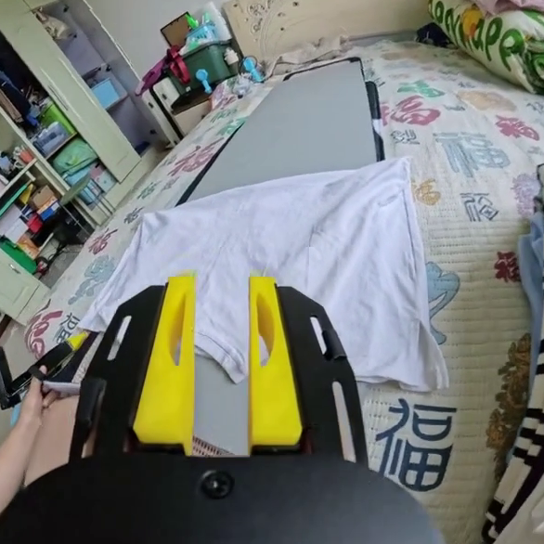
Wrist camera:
Q1. Camera-to-white short-sleeved cotton T-shirt @ x=303, y=249 range?
A1. 1.2 feet

Q2. Compare pixel x=14, y=216 with the flat grey board @ x=294, y=137: which one is closer to the camera?
A2. The flat grey board @ x=294, y=137

Q3. Estimate depth: pixel x=382, y=242.
A3. 1.2 feet

Q4. What's the depth to pixel x=30, y=185?
A4. 5.7 feet

Q5. Compare the depth of pixel x=356, y=198 and pixel x=33, y=84; which is closer to the camera?
A5. Pixel x=356, y=198

Q6. In three-dimensional space, how far apart are the white short-sleeved cotton T-shirt @ x=303, y=249 and the flat grey board @ x=294, y=137?
A6. 1.4 feet

Q7. Would you say pixel x=144, y=97 sits under 10 feet away from the camera? Yes or no?
A7. Yes

Q8. Depth to pixel x=226, y=56, please.
A8. 5.4 feet

